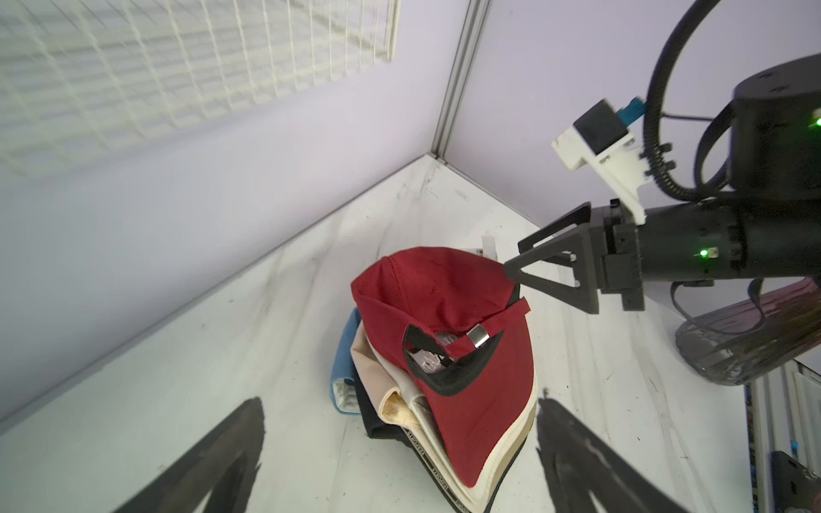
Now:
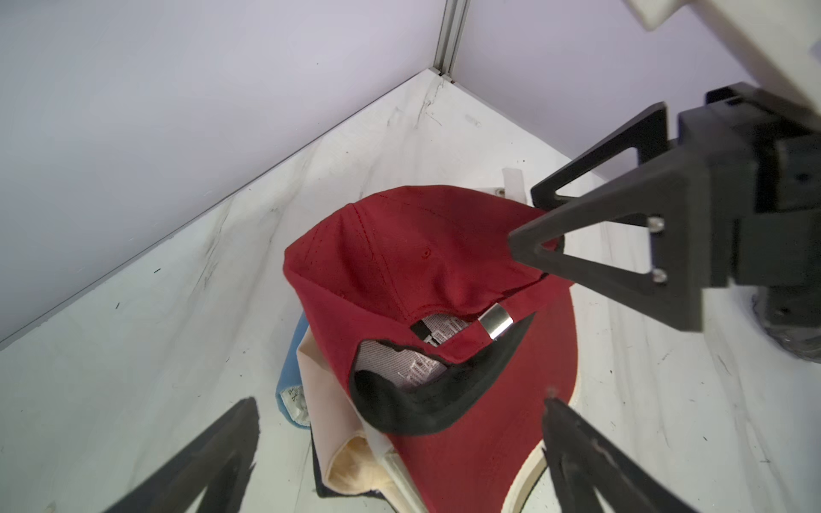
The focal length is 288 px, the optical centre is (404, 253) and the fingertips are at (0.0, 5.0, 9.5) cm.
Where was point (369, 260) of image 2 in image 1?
[396, 292]
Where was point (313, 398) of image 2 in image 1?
[365, 371]
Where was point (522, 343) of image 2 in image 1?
[495, 352]
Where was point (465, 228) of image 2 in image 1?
[457, 275]
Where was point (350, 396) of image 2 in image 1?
[393, 364]
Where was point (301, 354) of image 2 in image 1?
[352, 350]
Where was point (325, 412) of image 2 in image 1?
[378, 379]
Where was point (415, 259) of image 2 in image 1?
[425, 294]
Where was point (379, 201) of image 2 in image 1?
[403, 255]
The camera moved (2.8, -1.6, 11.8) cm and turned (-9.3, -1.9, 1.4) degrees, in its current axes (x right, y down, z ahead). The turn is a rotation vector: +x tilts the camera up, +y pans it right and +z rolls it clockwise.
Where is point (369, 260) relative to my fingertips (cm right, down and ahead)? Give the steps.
Same point in image 1: (396, 292)
Lens distortion: small
With the camera's turn undone = (396, 292) rotated by (9.3, 1.9, -1.4) degrees = (406, 245)
Shift in x = 406 - 369 = 37 px
Pixels from centre = 406 - 404 = 2 px
Depth = (focal length * move right - pixels from centre * move ahead) / shift = (288 * 2.8 - 2 * 11.8) / 37 = (806.4 - 23.6) / 37 = 782.8 / 37 = 21.2 cm
Right of the camera = (x - centre x) * depth / focal length = (369 - 404) * 21.2 / 288 = -2.6 cm
Down from the camera = (y - centre y) * depth / focal length = (260 - 253) * 21.2 / 288 = 0.5 cm
From the fingertips = (right, down, depth) - fingertips = (-2.6, 0.5, 21.2) - (0.0, 5.0, 9.5) = (-2.6, -4.5, 11.7) cm
Would closing now pinch that exact spot? no
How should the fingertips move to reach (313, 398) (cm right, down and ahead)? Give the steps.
Same point in image 1: (365, 371)
Lens distortion: small
With the camera's turn undone = (365, 371) rotated by (9.3, 1.9, -1.4) degrees = (379, 320)
Shift in y = 320 - 398 = -78 px
Pixels from centre = 320 - 253 = 67 px
Depth = (focal length * move down - pixels from centre * move ahead) / shift = (288 * (-1.6) - 67 * 11.8) / (-78) = (-460.8 - 790.6) / (-78) = -1251.4 / (-78) = 16.0 cm
Right of the camera ≈ -5.0 cm
Down from the camera ≈ 7.6 cm
From the fingertips = (right, down, depth) - fingertips = (-5.0, 7.6, 16.0) - (0.0, 5.0, 9.5) = (-5.0, 2.6, 6.5) cm
Would closing now pinch that exact spot? no
